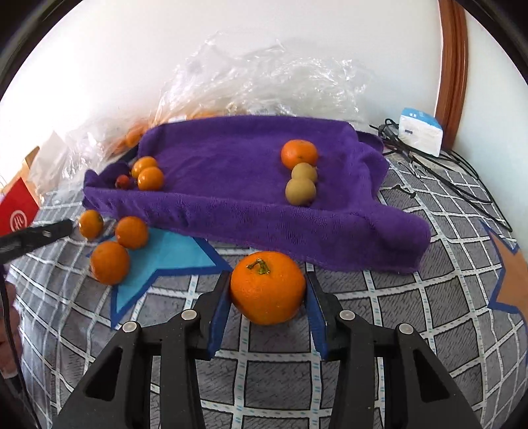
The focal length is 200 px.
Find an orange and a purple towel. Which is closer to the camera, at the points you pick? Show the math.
Orange: at (268, 283), depth: about 9.2 cm
Purple towel: at (226, 178), depth: about 22.0 cm
Compare the depths: 9.2 < 22.0
Closer: orange
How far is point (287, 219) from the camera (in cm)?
13.2
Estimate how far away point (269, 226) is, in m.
0.139
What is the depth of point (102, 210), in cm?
19.3
